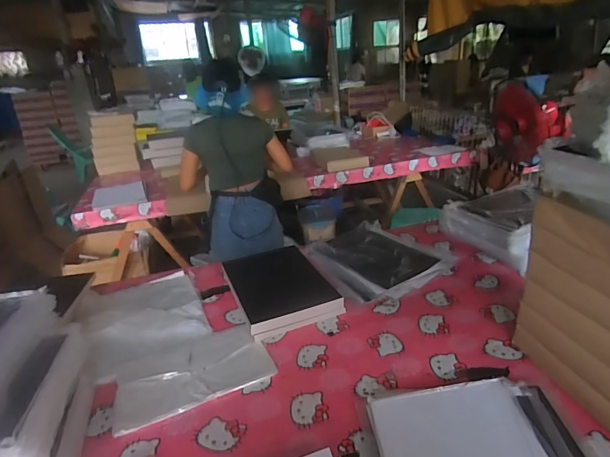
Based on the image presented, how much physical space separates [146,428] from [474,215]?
3.659ft

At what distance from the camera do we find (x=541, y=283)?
0.81 meters

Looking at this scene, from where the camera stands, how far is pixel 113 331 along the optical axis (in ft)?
3.66

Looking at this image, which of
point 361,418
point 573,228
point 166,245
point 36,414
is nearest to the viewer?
point 36,414

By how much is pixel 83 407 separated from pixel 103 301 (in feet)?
1.60

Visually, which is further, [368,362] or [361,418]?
[368,362]

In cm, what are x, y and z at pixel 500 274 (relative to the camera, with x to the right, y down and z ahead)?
(61.6, 14.3, 125.3)

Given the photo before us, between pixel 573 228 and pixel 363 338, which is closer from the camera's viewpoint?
pixel 573 228

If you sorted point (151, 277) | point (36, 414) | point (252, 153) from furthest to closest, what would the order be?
point (252, 153), point (151, 277), point (36, 414)

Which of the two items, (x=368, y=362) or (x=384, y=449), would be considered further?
(x=368, y=362)

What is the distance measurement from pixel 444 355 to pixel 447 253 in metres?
0.48

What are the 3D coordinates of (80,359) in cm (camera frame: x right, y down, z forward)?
(-43.9, 25.7, 82.3)

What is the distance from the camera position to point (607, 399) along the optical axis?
0.71 meters

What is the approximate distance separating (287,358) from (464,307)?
509mm

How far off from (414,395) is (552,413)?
24.8 centimetres

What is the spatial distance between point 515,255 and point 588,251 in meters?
0.54

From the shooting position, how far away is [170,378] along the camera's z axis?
93.6 cm

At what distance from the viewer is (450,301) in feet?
3.73

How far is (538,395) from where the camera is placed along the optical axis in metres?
0.77

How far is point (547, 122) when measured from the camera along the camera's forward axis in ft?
6.11

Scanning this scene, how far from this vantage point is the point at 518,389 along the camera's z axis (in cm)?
77.2

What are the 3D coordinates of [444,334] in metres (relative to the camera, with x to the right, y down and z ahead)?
(0.351, 0.265, 1.006)

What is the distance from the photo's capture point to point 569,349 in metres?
0.77
